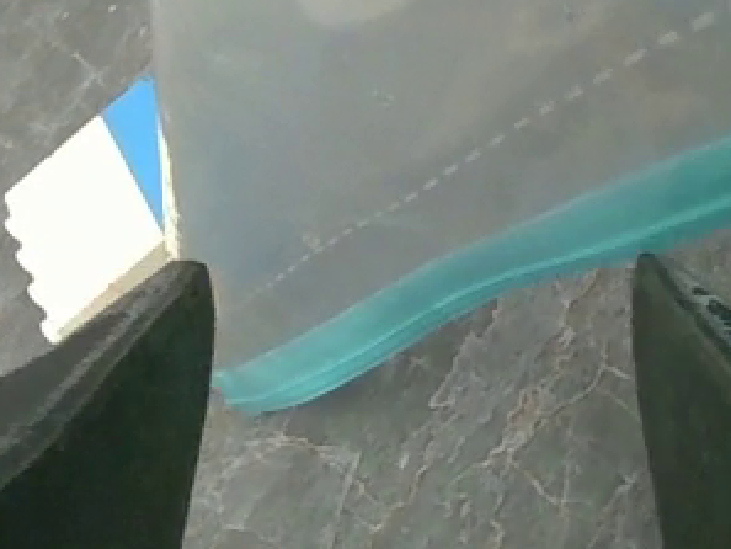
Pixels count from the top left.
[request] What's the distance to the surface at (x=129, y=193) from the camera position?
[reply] I'd say 300 millimeters.
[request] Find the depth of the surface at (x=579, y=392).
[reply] Roughly 240 millimeters.
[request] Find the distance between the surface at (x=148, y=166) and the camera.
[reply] The surface at (x=148, y=166) sits about 302 millimeters away.
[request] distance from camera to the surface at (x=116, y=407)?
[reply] About 107 millimeters.
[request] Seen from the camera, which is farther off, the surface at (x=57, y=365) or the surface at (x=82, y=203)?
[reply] The surface at (x=82, y=203) sits farther back.
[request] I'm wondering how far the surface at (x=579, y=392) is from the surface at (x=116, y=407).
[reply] Around 152 millimeters, point to point.
